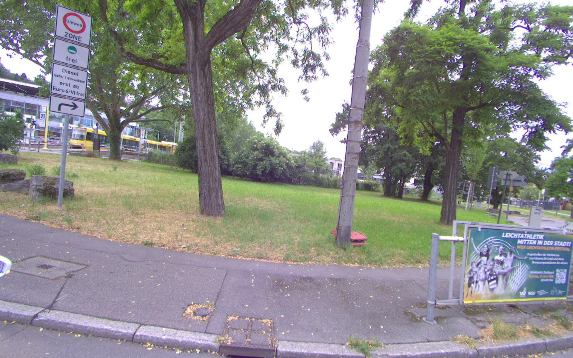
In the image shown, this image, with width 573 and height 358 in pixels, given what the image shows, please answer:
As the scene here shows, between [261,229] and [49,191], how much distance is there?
4748 mm

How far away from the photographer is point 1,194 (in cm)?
671

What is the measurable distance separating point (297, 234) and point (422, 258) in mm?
2567

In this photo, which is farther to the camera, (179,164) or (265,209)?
(179,164)

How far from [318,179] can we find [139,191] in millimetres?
22435

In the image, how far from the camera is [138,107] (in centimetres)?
2579

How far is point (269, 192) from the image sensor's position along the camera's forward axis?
49.2 feet

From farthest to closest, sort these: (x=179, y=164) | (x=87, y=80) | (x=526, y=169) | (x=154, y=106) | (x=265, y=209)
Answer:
(x=526, y=169)
(x=179, y=164)
(x=154, y=106)
(x=265, y=209)
(x=87, y=80)

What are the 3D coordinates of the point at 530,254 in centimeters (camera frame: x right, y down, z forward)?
(311, 84, 378)

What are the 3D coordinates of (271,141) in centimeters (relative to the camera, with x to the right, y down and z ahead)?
(-133, -355, 2396)

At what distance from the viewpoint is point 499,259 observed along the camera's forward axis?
11.9 ft

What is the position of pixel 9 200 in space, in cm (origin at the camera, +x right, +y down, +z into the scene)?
(-600, 29, 635)

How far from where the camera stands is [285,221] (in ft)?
25.2

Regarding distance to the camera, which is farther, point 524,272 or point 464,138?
point 464,138

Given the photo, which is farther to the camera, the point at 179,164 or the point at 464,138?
the point at 179,164

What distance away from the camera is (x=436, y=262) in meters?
5.84

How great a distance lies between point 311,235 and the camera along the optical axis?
250 inches

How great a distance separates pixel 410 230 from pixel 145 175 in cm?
1367

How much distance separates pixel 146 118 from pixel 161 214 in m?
21.6

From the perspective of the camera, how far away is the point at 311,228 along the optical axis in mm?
7371

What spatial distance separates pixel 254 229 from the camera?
6370mm

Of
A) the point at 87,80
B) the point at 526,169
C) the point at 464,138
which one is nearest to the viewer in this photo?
the point at 87,80

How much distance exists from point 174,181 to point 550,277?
14.2m
